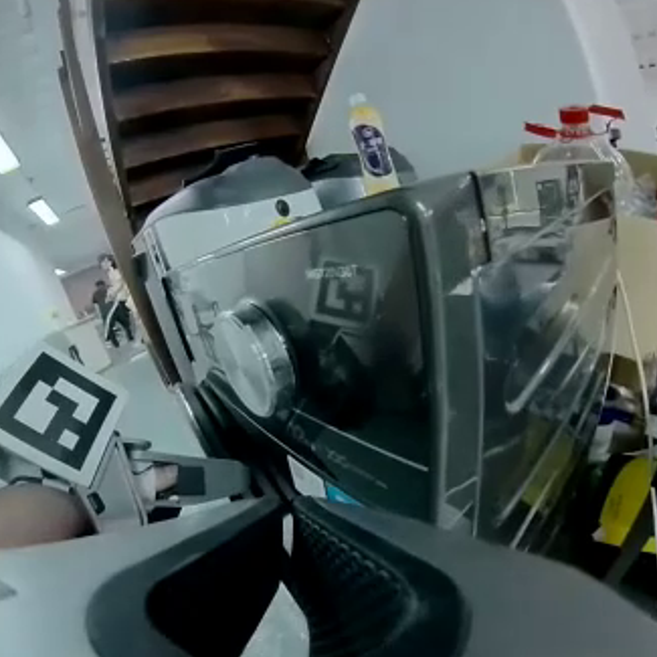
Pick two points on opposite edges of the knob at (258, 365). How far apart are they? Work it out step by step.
Actual span ≈ 5.5 cm
Edge pixels: (231, 309), (280, 409)
Span in pixels = √((280 - 231)² + (409 - 309)²) = 111 px
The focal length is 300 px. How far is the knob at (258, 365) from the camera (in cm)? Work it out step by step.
Distance from the camera = focal length · actual span / span in pixels = 300 · 5.5 / 111 = 14.9 cm
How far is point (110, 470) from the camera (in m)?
0.140
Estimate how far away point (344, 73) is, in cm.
123.7
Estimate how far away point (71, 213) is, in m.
3.383
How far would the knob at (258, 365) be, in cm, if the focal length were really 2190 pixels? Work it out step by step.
Distance from the camera = focal length · actual span / span in pixels = 2190 · 5.5 / 111 = 108.5 cm
